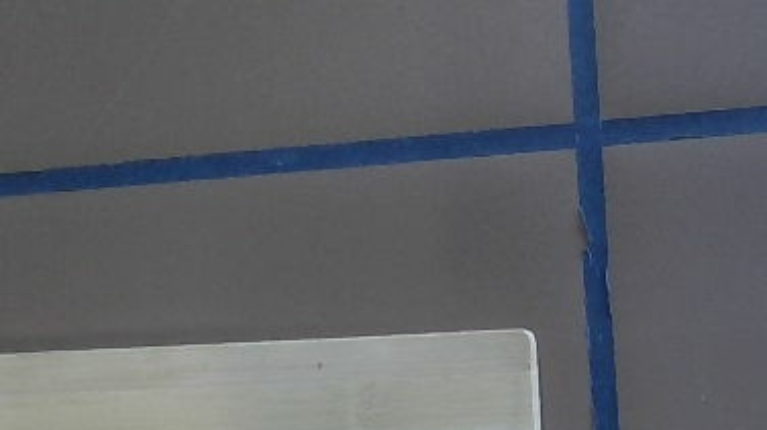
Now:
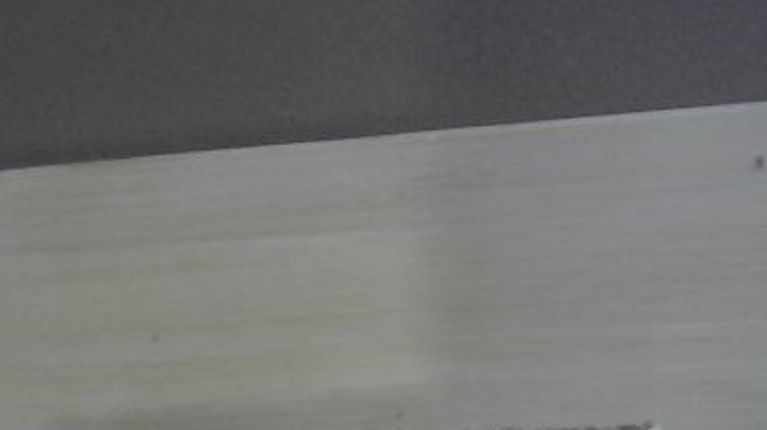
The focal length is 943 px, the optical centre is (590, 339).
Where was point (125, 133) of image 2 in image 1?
[46, 335]
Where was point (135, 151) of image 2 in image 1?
[51, 343]
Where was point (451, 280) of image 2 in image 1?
[188, 412]
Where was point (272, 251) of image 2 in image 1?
[109, 397]
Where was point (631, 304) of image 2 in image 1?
[264, 424]
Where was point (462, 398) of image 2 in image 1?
out of view
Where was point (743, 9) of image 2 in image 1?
[326, 290]
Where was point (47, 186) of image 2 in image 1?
[9, 363]
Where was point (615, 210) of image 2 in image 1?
[259, 383]
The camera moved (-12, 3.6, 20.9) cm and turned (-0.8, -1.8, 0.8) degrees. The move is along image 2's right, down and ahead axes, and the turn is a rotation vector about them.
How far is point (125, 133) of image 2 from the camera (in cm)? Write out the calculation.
Match in image 1: (46, 335)
Lens distortion: small
With the camera's turn undone = (46, 335) rotated by (0.8, 1.8, -0.8) degrees = (85, 329)
Disparity in y = 329 - 133 = 196 px
Pixels from centre = 329 - 339 = -10 px
Depth = (focal length * move down - pixels from centre * move ahead) / disparity = (943 * 3.6 - (-10) * 20.9) / 196 = (3394.8 - (-209)) / 196 = 3603.8 / 196 = 18.4 cm
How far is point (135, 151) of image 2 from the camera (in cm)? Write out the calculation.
Match in image 1: (51, 343)
Lens distortion: small
With the camera's turn undone = (51, 343) rotated by (0.8, 1.8, -0.8) degrees = (90, 337)
Disparity in y = 337 - 151 = 186 px
Pixels from centre = 337 - 339 = -2 px
Depth = (focal length * move down - pixels from centre * move ahead) / disparity = (943 * 3.6 - (-2) * 20.9) / 186 = (3394.8 - (-41.8)) / 186 = 3436.6 / 186 = 18.5 cm
